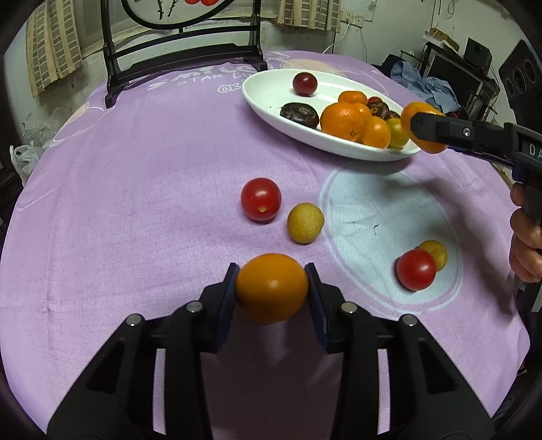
distance from camera to the point at (x=326, y=259): 135 mm
farther from camera (the point at (x=109, y=170) vs the point at (x=247, y=72)): the point at (x=247, y=72)
the point at (x=220, y=254) range from camera: 131 mm
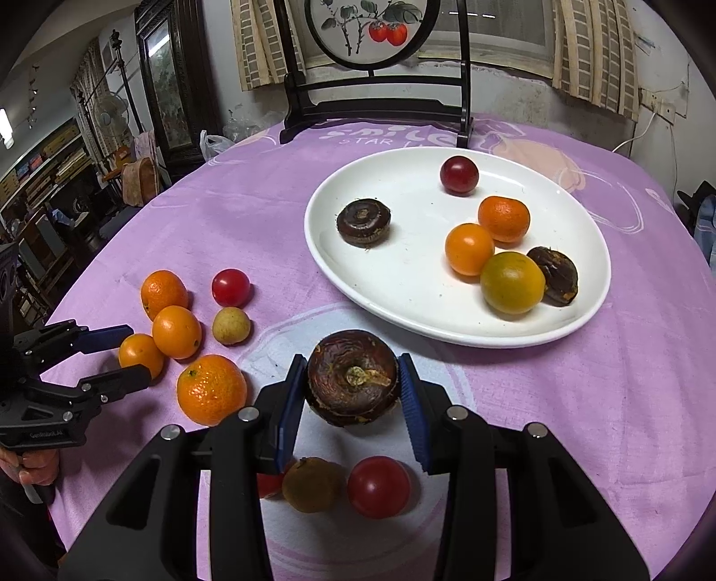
distance from camera to the point at (x=244, y=124): 1217 mm
farther from camera (the point at (x=264, y=252) vs the point at (x=155, y=106)): the point at (x=155, y=106)
the point at (x=203, y=250) range from camera: 251 mm
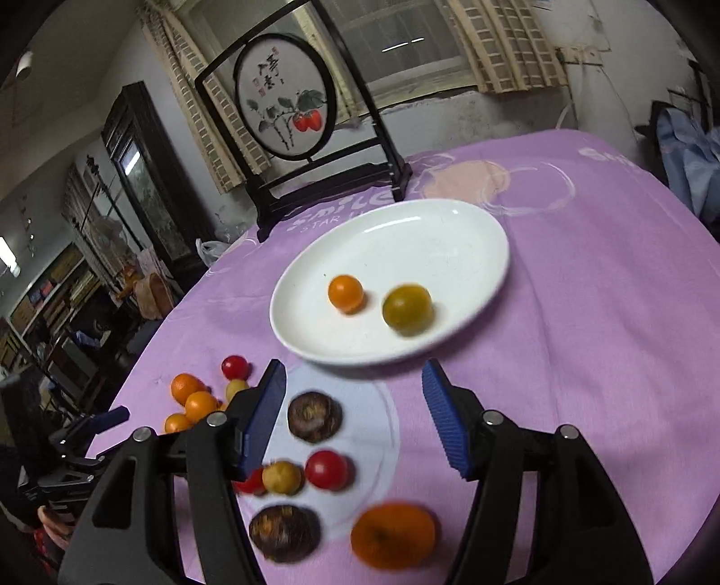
distance from camera to the point at (x=296, y=141): 500 mm
farther from camera (the point at (x=165, y=375) vs the point at (x=428, y=427)): the point at (x=165, y=375)
the point at (x=361, y=127) range from camera: 983 mm
